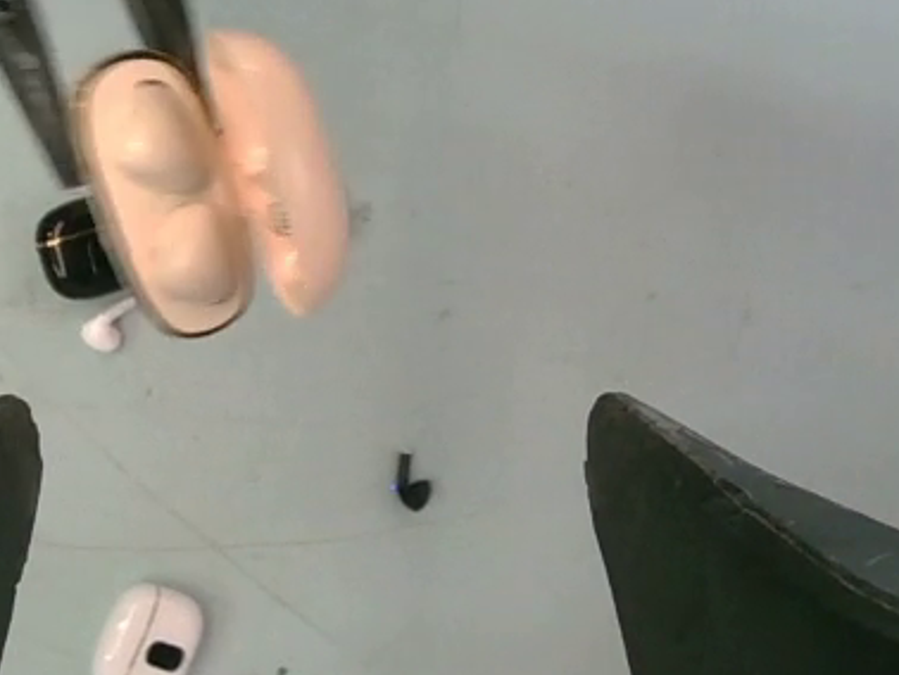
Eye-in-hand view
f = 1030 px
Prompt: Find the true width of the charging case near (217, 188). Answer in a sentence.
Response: To grasp the charging case near (217, 188), the gripper must open about 0.042 meters.

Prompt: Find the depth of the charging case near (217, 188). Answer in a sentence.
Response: Seen from the camera, the charging case near (217, 188) lies at a depth of 0.181 meters.

